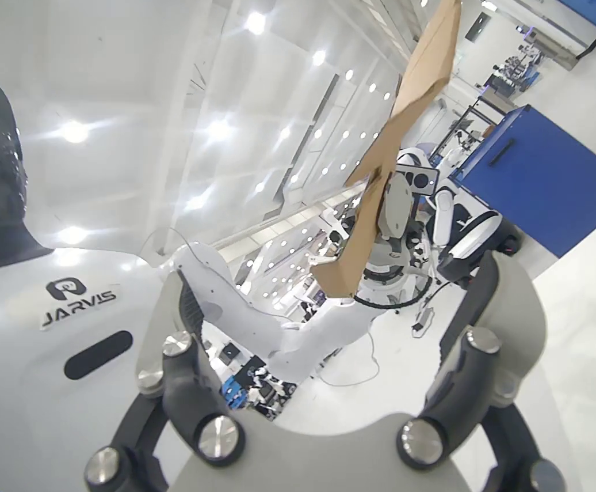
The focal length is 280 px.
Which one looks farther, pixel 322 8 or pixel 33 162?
pixel 322 8

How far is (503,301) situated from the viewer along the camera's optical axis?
0.258 ft

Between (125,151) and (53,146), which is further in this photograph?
(125,151)

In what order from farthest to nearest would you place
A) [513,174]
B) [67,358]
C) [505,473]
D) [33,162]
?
[33,162] > [513,174] > [67,358] > [505,473]

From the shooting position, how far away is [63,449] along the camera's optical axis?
0.781 feet

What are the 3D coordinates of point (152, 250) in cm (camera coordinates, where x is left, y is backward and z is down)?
(255.5, -505.1, 12.0)

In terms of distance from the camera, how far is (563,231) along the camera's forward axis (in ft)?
3.688

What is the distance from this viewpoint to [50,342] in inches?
10.05

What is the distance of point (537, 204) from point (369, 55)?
6.275m

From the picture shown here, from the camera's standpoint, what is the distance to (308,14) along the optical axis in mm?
4577

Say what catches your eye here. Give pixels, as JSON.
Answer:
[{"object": "carton", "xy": [395, 135]}]

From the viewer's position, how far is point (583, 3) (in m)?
3.659

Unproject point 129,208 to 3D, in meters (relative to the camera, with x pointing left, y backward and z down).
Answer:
(2.630, -4.472, -0.561)

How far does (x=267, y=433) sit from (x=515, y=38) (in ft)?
24.321

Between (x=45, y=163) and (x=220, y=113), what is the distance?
2483 mm

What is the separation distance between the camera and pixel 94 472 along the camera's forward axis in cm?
6.2

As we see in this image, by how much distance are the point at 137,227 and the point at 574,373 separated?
17.587 feet

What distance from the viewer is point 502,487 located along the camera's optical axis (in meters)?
0.059
